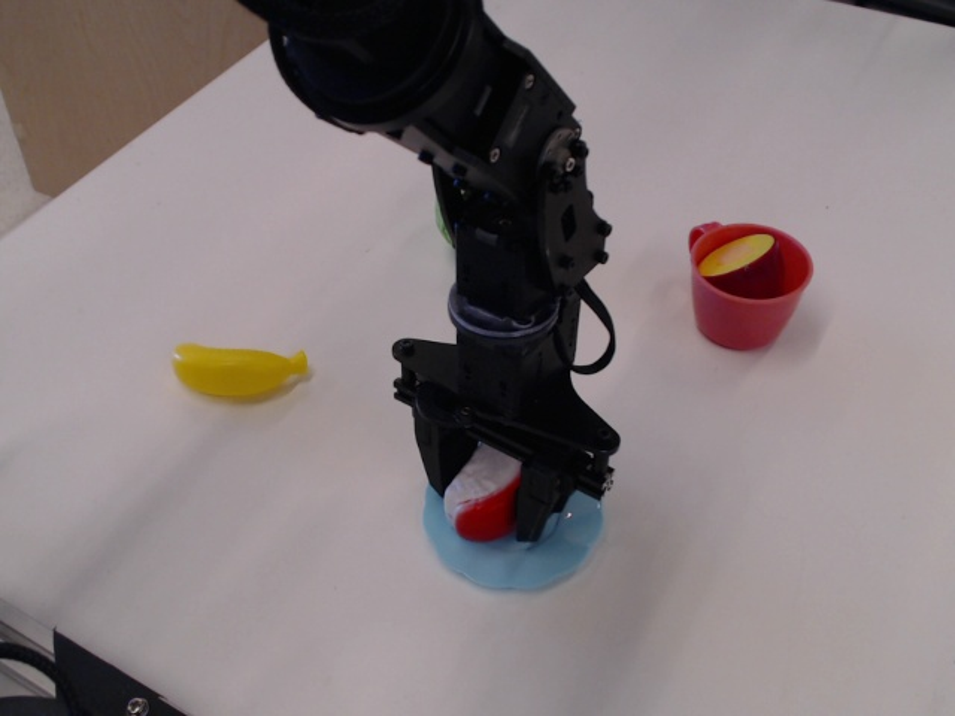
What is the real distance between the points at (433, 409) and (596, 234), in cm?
10.4
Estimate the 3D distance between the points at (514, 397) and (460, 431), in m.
0.062
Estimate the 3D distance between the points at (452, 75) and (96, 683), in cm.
19.8
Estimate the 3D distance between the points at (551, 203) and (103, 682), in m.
0.193
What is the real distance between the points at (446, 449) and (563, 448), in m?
0.061
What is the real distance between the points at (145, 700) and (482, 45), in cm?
20.4
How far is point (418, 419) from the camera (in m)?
0.376
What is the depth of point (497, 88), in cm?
24.9
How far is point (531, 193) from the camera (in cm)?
27.6
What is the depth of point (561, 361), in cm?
36.2
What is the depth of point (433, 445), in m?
0.379
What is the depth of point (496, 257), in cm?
30.2
